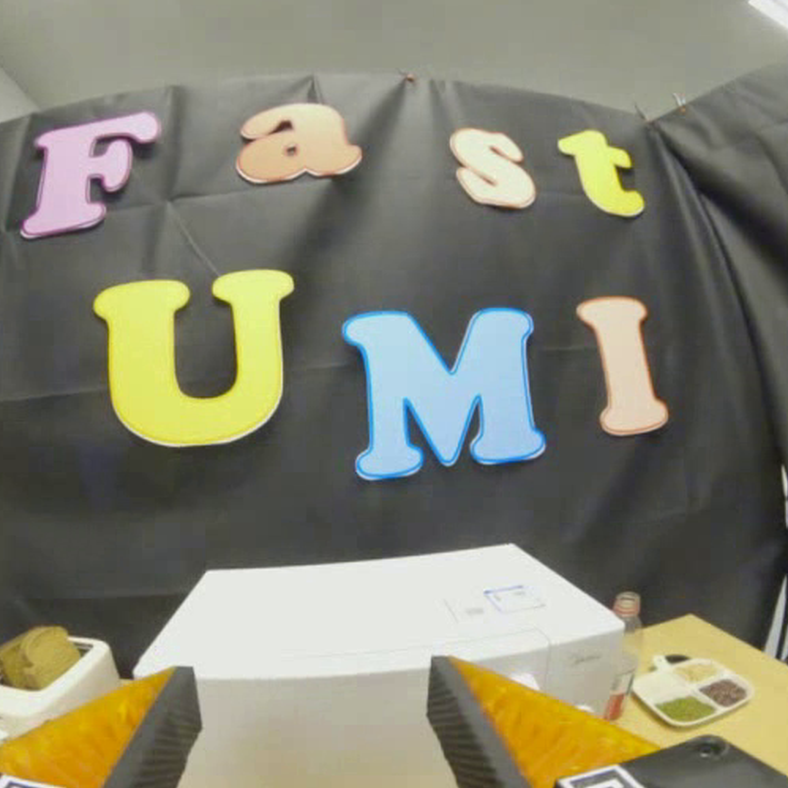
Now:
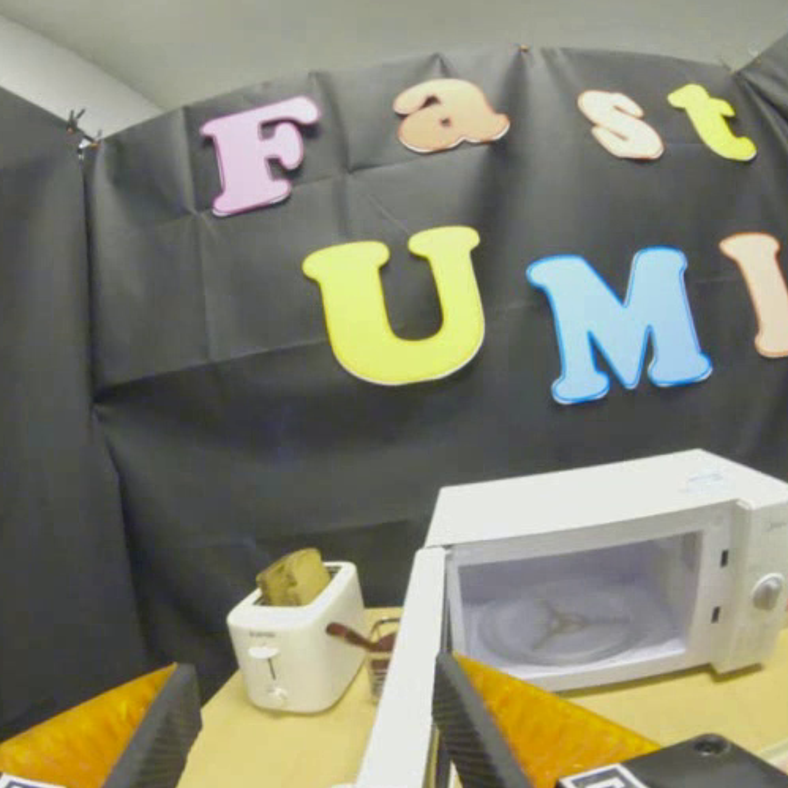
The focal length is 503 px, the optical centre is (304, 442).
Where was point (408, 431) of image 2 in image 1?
[188, 496]
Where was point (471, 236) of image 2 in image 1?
[285, 282]
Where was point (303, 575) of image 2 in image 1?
[42, 656]
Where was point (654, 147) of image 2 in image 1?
[524, 195]
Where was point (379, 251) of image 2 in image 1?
[179, 293]
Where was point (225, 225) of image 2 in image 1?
[28, 248]
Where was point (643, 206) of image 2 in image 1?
[495, 260]
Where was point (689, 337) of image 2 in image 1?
[523, 410]
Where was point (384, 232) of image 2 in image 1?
[190, 271]
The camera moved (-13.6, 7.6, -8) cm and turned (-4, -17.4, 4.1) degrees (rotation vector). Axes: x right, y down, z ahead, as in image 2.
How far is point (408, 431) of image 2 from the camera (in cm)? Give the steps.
In image 1: (188, 496)
Lens distortion: too large to triangulate
Estimated depth: about 91.6 cm
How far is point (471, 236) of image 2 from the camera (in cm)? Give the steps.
In image 1: (285, 282)
Lens distortion: too large to triangulate
Estimated depth: about 89.3 cm
